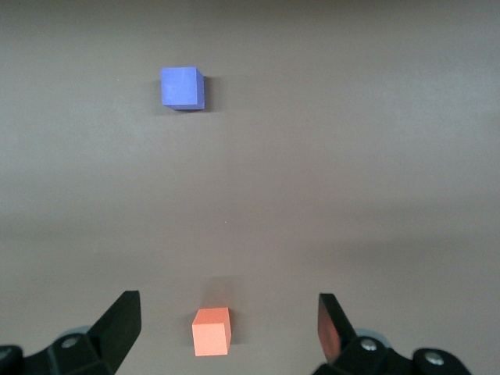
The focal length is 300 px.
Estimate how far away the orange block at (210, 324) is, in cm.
54.3
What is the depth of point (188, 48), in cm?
54.8
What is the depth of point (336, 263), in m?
0.586
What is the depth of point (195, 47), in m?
0.547
